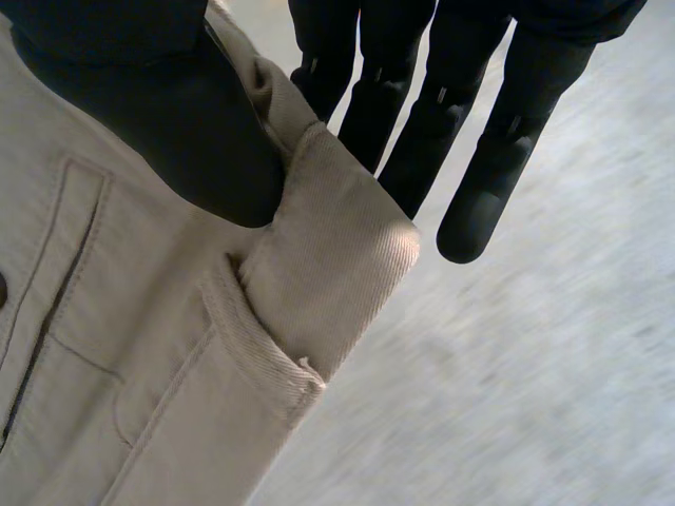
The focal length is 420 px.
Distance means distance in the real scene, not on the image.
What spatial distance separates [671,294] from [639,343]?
0.111 metres

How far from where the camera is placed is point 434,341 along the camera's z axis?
556mm

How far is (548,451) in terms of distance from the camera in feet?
1.736

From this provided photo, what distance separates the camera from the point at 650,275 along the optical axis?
651mm

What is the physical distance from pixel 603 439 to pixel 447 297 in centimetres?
27.4

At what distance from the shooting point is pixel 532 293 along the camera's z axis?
0.603 m

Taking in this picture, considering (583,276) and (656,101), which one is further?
(656,101)

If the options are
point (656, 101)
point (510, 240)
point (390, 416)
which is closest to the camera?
point (390, 416)

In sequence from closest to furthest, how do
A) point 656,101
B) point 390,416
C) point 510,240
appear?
point 390,416 → point 510,240 → point 656,101

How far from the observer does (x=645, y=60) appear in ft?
2.634

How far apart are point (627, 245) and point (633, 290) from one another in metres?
0.076

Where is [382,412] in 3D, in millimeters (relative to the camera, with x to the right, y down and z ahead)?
(60, 202, 515)

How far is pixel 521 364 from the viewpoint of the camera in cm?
56.4

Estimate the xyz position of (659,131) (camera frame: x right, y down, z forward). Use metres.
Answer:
(0.599, -0.218, 0.756)

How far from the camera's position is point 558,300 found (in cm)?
60.5

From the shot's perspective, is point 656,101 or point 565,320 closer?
point 565,320

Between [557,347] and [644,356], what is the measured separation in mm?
143

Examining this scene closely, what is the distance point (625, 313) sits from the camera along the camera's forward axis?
0.619 m

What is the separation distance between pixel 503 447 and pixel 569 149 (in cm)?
49.8

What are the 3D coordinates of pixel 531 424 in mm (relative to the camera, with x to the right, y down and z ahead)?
(257, 228, 538)

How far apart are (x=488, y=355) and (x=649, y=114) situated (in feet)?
1.910

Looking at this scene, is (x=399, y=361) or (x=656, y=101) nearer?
(x=399, y=361)

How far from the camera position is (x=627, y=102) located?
2.501 feet
